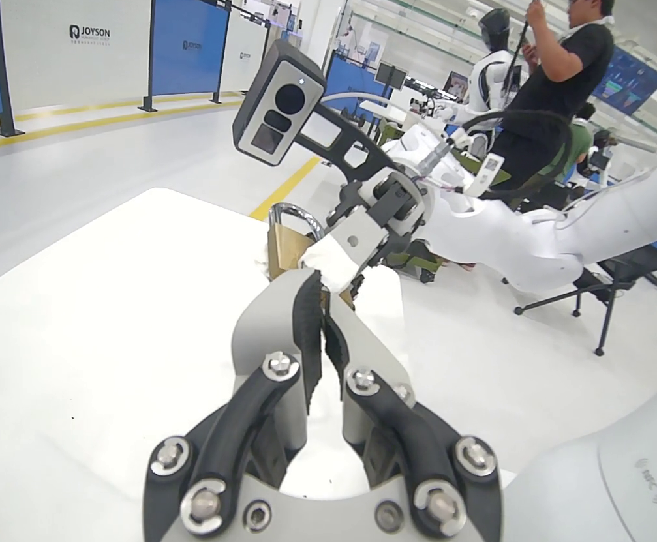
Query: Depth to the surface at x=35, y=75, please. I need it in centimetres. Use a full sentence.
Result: The depth of the surface at x=35, y=75 is 193cm.
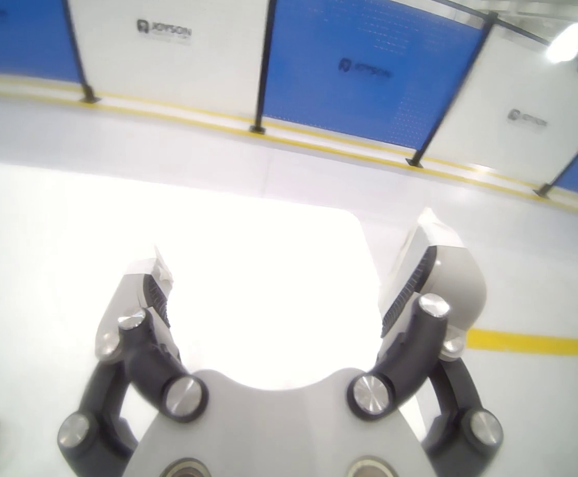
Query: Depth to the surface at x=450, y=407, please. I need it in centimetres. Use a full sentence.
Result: The depth of the surface at x=450, y=407 is 7cm.
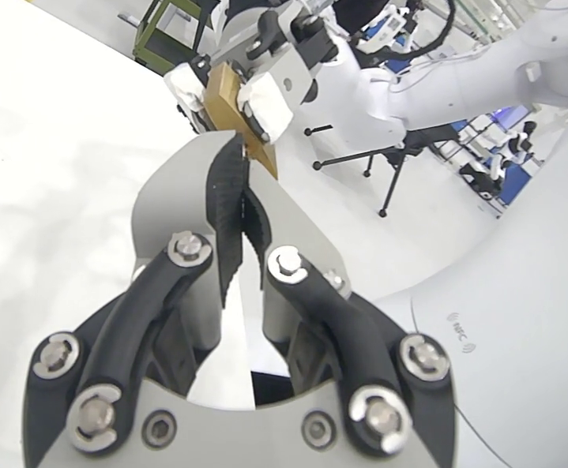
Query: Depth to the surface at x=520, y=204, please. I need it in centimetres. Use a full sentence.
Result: The depth of the surface at x=520, y=204 is 38cm.
